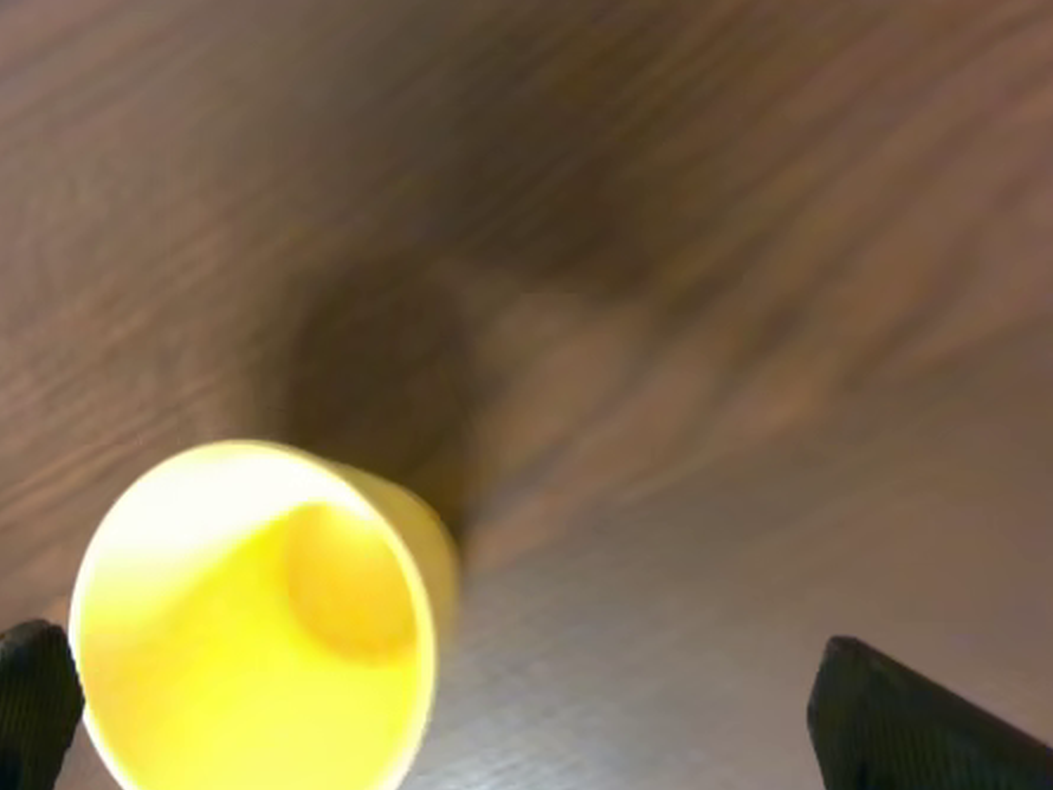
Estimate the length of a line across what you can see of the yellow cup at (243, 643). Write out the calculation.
Physical span ~ 7.6 cm
Edge pixels: (71, 604), (433, 687)
Apparent span = sqrt((433 - 71)**2 + (687 - 604)**2) = 371 px
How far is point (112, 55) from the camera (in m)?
0.258
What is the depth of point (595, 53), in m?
0.225
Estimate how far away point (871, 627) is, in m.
0.201
